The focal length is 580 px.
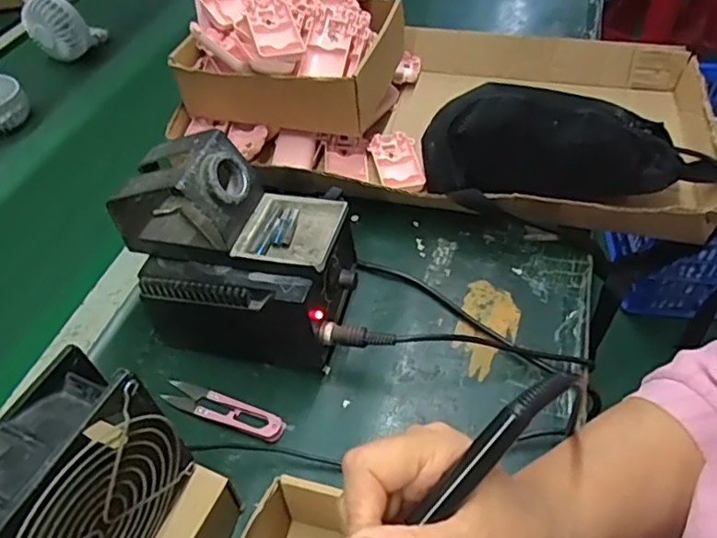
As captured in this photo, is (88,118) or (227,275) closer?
(227,275)

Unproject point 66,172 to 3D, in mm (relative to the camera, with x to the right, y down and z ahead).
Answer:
(-395, -130, 785)

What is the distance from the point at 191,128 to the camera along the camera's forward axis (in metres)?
0.671

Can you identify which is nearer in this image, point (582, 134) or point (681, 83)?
point (582, 134)

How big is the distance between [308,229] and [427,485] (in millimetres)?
239

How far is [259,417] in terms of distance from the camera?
1.457 feet

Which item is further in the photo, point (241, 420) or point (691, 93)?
point (691, 93)

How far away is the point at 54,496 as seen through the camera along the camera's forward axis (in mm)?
254

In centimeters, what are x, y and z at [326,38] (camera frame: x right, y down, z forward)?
(-3.3, -24.0, 60.2)

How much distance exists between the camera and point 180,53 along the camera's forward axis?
0.618 m

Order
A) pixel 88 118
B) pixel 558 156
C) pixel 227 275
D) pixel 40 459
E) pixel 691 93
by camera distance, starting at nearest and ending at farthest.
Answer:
pixel 40 459, pixel 227 275, pixel 558 156, pixel 691 93, pixel 88 118

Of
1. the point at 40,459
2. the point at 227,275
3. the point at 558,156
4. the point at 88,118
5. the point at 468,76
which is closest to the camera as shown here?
the point at 40,459

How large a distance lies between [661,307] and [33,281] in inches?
51.54

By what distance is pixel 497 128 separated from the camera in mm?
521

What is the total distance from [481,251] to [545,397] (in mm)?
310

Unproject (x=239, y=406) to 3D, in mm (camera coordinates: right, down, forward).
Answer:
(-92, 106, 448)

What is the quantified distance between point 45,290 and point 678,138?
853 mm

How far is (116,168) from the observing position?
0.843 metres

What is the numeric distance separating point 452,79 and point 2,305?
2.178ft

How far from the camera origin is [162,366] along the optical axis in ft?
1.575

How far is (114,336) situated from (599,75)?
0.629 m

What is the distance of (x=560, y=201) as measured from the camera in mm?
527

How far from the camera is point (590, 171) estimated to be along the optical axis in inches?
21.20
